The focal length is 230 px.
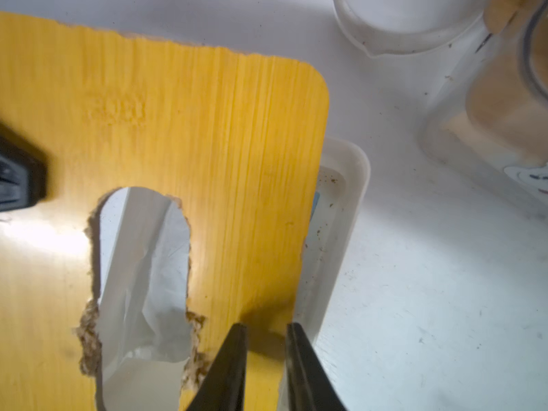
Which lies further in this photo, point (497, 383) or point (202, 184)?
point (497, 383)

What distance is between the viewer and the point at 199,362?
0.092 meters

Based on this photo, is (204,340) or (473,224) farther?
(473,224)

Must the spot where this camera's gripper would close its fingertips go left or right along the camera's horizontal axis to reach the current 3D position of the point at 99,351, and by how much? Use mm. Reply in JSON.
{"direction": "left", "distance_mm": 71}

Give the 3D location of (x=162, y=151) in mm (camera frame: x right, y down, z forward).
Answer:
(-40, -18, 81)

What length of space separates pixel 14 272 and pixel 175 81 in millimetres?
93

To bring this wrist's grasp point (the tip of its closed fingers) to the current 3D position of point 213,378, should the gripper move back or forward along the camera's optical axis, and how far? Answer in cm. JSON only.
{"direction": "back", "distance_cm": 3.0}

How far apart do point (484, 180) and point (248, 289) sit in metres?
0.202

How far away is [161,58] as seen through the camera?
7.5cm

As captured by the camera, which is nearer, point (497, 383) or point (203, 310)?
point (203, 310)

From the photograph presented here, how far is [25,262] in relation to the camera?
0.085 metres

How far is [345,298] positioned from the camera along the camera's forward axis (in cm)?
20.3

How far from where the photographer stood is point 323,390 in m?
0.063

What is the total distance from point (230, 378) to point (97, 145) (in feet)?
0.276

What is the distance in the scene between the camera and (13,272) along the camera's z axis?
0.280 ft

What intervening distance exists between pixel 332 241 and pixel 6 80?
0.205 meters

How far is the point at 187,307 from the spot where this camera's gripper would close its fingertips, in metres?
0.033

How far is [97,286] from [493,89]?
0.634ft

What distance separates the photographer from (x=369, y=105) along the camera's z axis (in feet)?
0.655

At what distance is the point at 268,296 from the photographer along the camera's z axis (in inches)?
3.47

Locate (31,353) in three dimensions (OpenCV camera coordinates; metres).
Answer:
(-0.101, 0.057, 0.092)

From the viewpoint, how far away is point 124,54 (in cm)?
7.3

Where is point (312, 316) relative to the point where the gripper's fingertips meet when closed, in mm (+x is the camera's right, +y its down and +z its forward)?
(38, 43, 113)

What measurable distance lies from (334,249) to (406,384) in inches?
4.51

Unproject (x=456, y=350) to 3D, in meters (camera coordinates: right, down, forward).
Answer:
(0.142, 0.106, 0.188)
